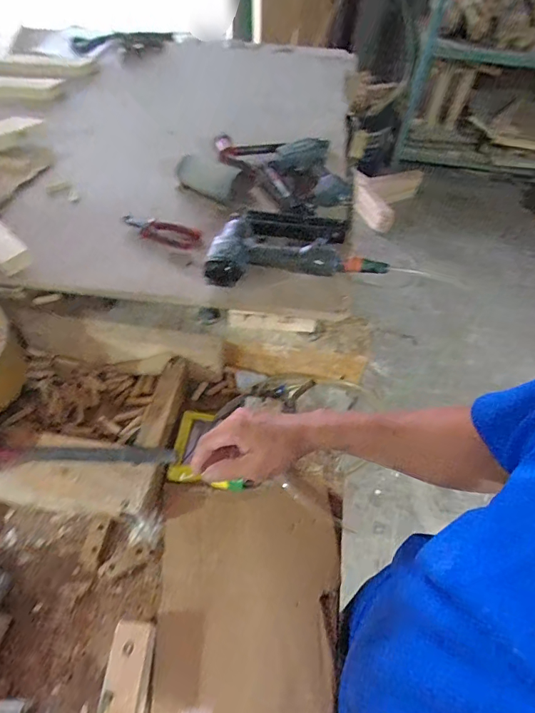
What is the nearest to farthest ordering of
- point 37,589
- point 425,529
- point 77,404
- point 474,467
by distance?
point 474,467 < point 37,589 < point 77,404 < point 425,529

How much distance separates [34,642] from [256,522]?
1.073ft

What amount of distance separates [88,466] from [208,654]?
12.14 inches

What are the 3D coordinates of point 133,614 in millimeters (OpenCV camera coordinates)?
(-185, 357, 563)

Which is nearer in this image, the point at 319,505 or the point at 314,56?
the point at 319,505

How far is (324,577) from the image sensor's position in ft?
1.951

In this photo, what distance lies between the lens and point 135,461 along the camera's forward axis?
624 mm

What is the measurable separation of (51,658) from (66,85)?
4.978 ft

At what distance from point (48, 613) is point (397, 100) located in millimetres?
2855

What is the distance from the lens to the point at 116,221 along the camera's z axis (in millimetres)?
834

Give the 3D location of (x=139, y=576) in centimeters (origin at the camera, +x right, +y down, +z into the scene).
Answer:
(-18.5, 31.9, 59.0)

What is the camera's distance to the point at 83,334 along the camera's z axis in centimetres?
79.3

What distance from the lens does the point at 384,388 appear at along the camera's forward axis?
1766 millimetres

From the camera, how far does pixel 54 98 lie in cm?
130.5

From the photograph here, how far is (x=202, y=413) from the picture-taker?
0.742 metres

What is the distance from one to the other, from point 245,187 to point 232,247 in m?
0.306

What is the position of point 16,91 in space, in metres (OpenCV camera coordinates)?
(-0.777, -0.821, 1.262)

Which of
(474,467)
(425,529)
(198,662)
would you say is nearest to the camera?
(474,467)

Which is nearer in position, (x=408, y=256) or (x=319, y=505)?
(x=319, y=505)

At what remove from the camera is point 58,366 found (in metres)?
0.798

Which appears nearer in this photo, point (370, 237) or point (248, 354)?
point (248, 354)

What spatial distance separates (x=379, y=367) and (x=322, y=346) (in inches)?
46.34

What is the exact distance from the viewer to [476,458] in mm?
428
